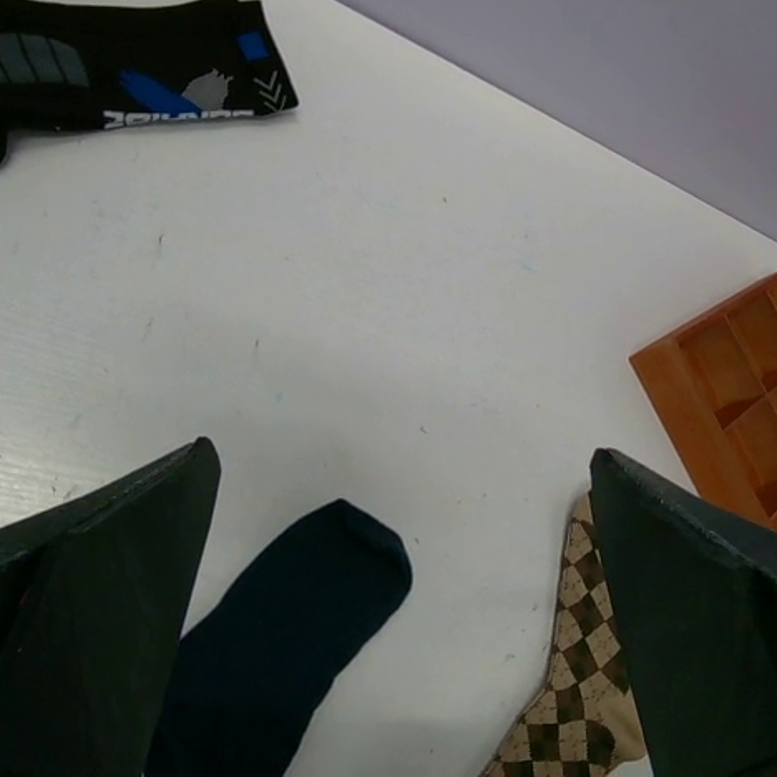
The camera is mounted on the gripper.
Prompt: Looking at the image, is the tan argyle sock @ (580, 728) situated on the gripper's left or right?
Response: Right, judging by the image.

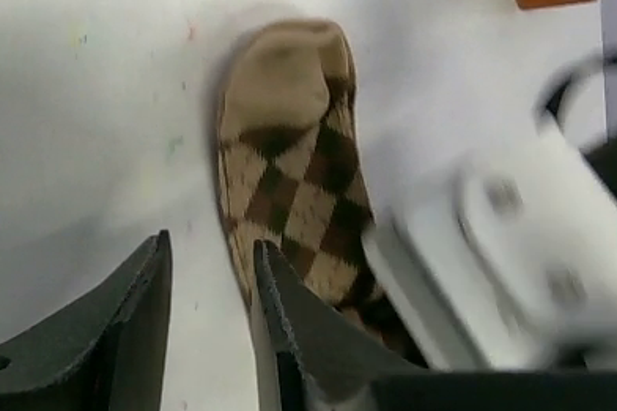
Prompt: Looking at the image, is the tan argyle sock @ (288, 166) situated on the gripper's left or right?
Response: Right, judging by the image.

